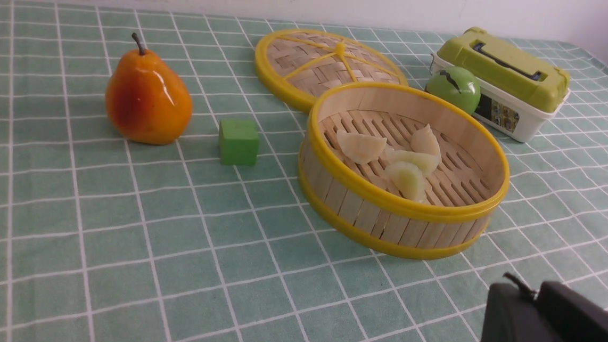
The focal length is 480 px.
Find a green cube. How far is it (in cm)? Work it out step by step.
Position in the image: (238, 137)
Edge pixels: (238, 120), (238, 164)
Size in pixels = 164 - 120 = 44 px
Actual size: about 4.8 cm
Depth = focal length * actual size / size in pixels = 480 * 4.8 / 44 = 52.4 cm
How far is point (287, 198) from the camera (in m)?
0.505
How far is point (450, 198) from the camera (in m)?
0.526
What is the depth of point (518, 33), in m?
1.055
